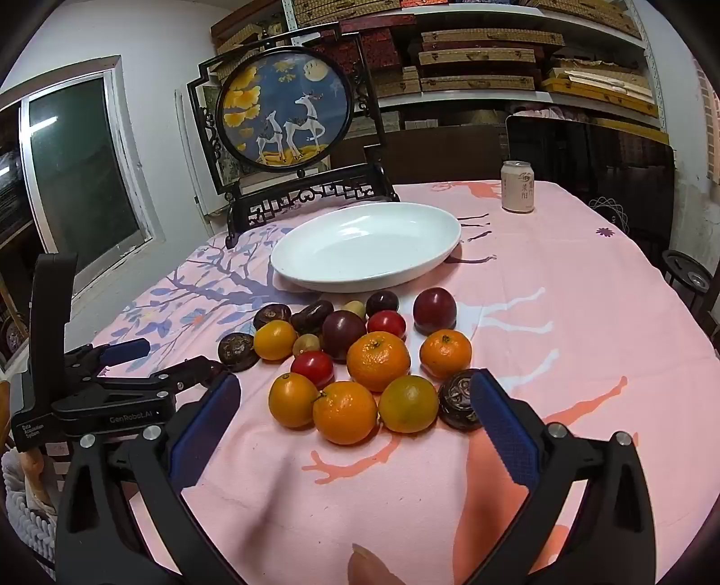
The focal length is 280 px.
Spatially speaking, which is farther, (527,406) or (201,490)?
(201,490)

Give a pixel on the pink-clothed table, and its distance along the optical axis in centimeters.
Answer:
(585,315), 19.5 centimeters

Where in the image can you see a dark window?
(76,179)

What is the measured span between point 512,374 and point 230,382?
183 millimetres

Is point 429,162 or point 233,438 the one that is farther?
point 429,162

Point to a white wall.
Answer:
(149, 40)

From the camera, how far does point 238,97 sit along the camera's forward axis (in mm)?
455

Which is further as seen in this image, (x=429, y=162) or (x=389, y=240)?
(x=429, y=162)

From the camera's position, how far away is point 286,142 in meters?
0.534

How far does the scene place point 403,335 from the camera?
23.1cm

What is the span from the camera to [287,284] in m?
0.355

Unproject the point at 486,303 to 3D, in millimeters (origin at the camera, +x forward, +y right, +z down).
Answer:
(248, 125, 9)

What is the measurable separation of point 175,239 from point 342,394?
4.861 ft

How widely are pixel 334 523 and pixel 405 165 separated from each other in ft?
4.279

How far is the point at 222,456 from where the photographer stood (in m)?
0.158

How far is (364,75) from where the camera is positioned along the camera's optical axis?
46.5cm

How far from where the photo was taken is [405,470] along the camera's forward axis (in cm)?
13.7

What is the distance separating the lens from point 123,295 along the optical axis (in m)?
0.978

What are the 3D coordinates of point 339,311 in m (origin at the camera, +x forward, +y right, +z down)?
(0.225, -0.014, 0.014)

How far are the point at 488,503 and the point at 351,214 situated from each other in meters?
0.447
